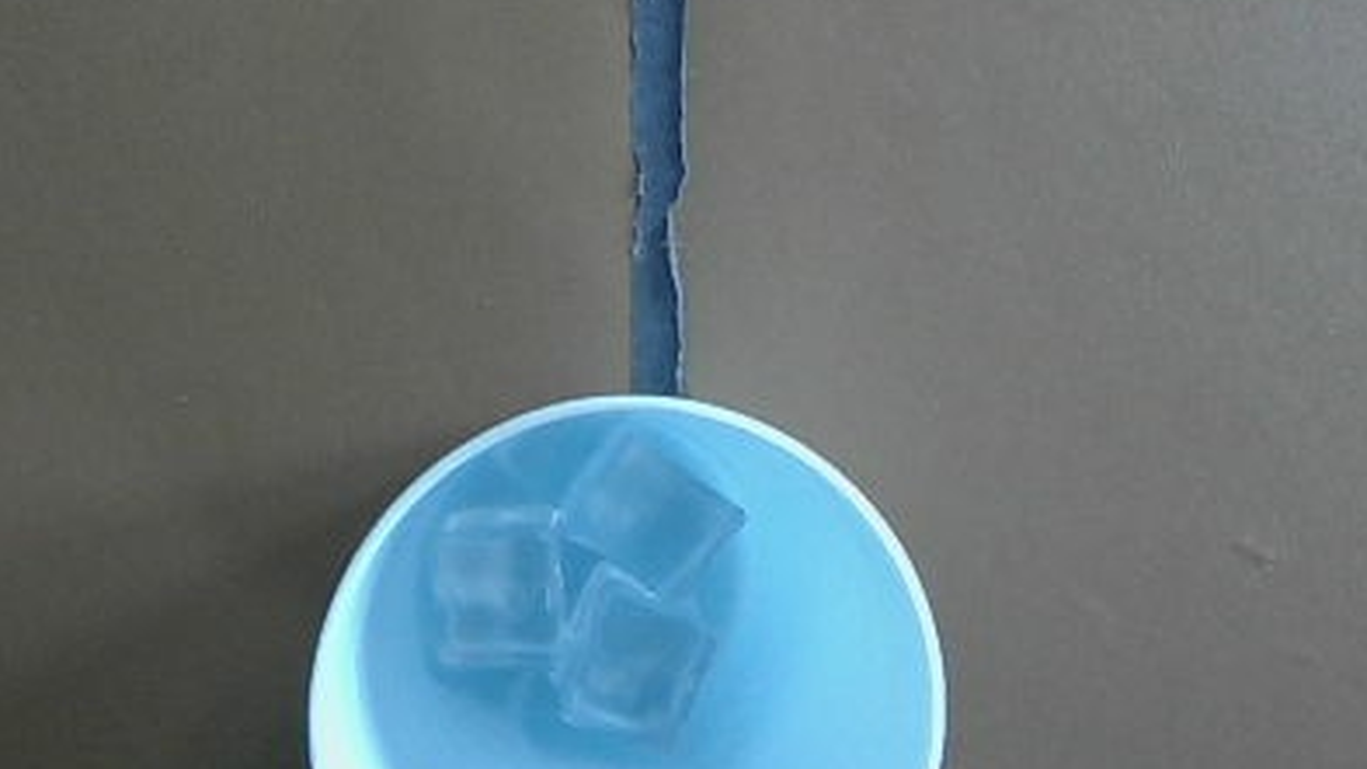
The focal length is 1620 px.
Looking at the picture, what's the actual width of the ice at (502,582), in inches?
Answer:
About 0.8 in
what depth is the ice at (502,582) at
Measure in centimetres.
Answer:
About 27.1 cm
